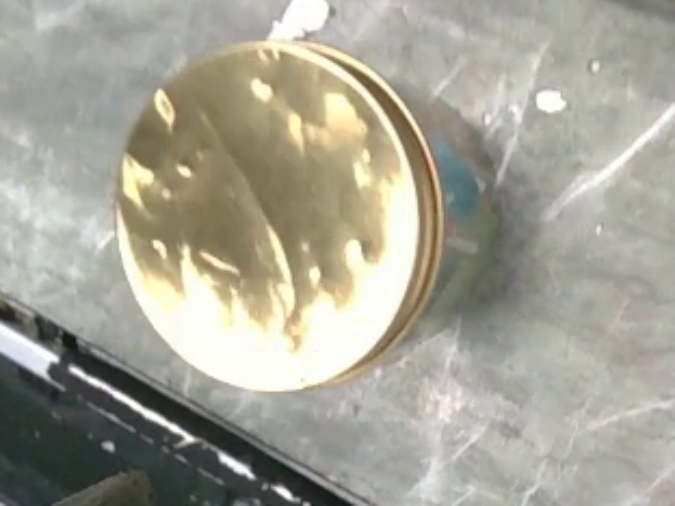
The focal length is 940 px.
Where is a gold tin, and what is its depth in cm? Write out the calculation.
Position in the image: (301, 202)
Opposite edges: (212, 377), (374, 74)
Span in pixels = sqrt((374 - 212)^2 + (377 - 74)^2) = 344 px
Actual span: about 8.3 cm
Depth = focal length * actual span / span in pixels = 940 * 8.3 / 344 = 22.7 cm
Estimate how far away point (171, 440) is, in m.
0.32
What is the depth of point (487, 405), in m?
0.28
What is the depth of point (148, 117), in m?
0.23
